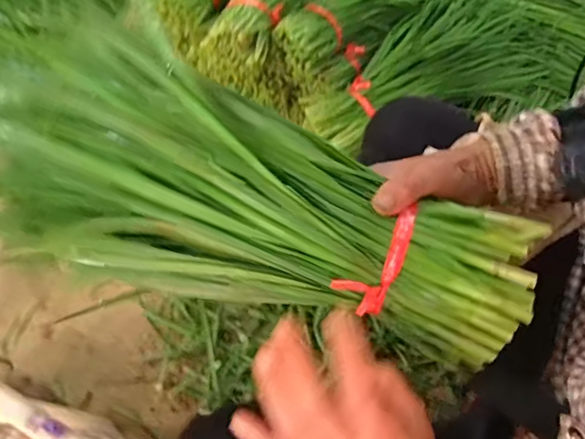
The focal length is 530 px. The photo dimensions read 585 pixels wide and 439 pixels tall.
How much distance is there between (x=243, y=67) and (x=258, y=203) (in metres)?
0.52

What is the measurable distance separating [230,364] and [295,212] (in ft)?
2.07

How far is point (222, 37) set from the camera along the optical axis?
796 millimetres

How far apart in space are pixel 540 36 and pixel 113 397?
984 millimetres

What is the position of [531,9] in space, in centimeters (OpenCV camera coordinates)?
(45.2, -39.7, 98.9)

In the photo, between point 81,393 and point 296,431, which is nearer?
point 296,431

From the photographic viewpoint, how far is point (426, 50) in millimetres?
861

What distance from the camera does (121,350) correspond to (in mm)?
966

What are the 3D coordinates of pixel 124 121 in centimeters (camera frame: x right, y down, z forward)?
(-10.7, -6.3, 35.6)

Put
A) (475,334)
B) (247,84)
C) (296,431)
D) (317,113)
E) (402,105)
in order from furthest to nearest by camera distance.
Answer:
(247,84), (317,113), (402,105), (475,334), (296,431)

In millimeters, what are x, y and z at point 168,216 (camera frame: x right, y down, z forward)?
(-80, -2, 355)

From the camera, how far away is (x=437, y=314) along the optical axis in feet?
1.15

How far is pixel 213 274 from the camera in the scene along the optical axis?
361 mm

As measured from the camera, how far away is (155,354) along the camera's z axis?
3.136 feet

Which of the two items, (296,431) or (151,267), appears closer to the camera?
(296,431)

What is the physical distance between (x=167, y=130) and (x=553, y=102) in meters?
0.77

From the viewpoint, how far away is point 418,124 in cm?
53.2

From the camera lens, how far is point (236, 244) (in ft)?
1.17

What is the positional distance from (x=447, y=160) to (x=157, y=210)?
8.05 inches

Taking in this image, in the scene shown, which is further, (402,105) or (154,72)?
(402,105)

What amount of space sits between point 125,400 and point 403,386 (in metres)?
0.73

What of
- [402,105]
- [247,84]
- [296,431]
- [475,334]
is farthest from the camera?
[247,84]

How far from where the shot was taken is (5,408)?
59.1 centimetres
